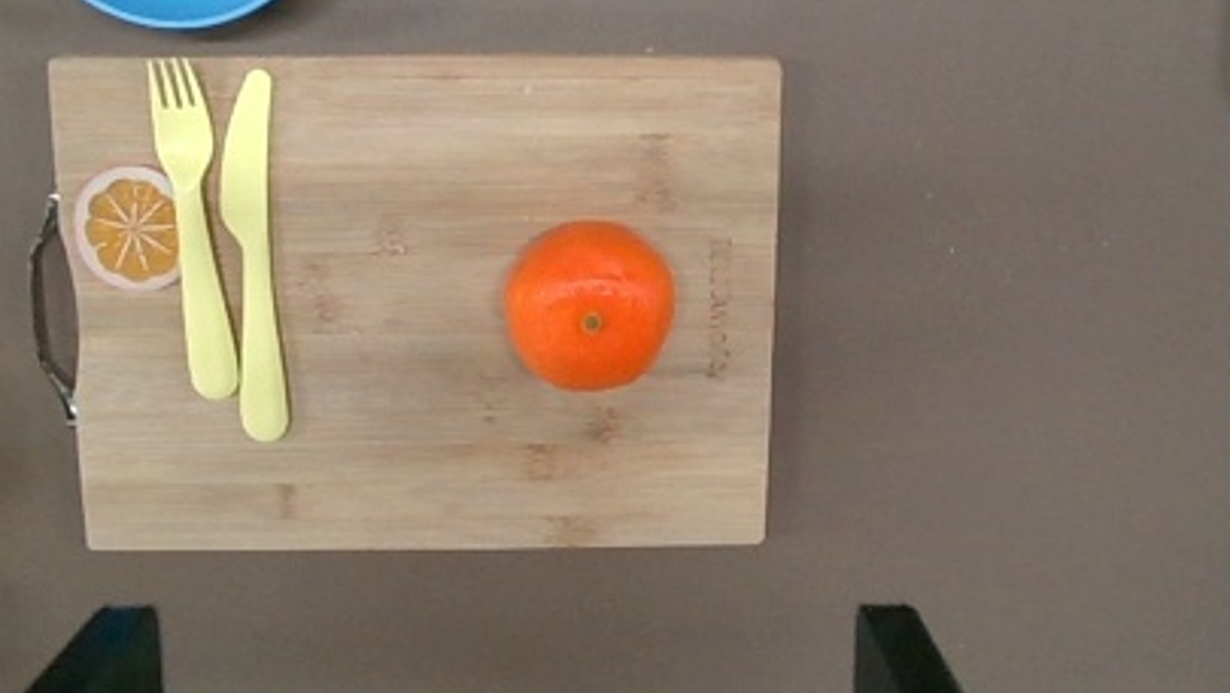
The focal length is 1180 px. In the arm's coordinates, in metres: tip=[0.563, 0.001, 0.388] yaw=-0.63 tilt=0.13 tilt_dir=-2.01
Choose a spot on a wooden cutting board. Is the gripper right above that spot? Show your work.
Wooden cutting board: at (417, 165)
Spot straight below the gripper: (542, 147)
Error right in the image ≈ -0.057 m
Error up in the image ≈ -0.007 m
Image right, in the arm's axes = (cos(yaw), sin(yaw)) = (cos(-0.63), sin(-0.63)) = (0.808, -0.589)
Image up, in the arm's axes = (-sin(yaw), cos(yaw)) = (0.589, 0.808)
Move = error right · image right + error up · image up = -0.057 · (0.808, -0.589) + (-0.007) · (0.589, 0.808) = (-0.050, 0.028) m
New position = tip + move = (0.563, 0.001) + (-0.050, 0.028) = (0.513, 0.029) m
Length of the move = √((-0.050)² + 0.028²) = 0.057 m
Lined up (within 0.02 m)? 0.057 ≥ 0.02, so no
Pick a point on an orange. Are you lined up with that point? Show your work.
Orange: at (587, 296)
Spot straight below the gripper: (542, 147)
Error right in the image ≈ 0.017 m
Error up in the image ≈ -0.052 m
Image right, in the arm's axes = (cos(yaw), sin(yaw)) = (cos(-0.63), sin(-0.63)) = (0.808, -0.589)
Image up, in the arm's axes = (-sin(yaw), cos(yaw)) = (0.589, 0.808)
Move = error right · image right + error up · image up = 0.017 · (0.808, -0.589) + (-0.052) · (0.589, 0.808) = (-0.017, -0.052) m
New position = tip + move = (0.563, 0.001) + (-0.017, -0.052) = (0.546, -0.051) m
Length of the move = √((-0.017)² + (-0.052)²) = 0.055 m
Lined up (within 0.02 m)? 0.055 ≥ 0.02, so no
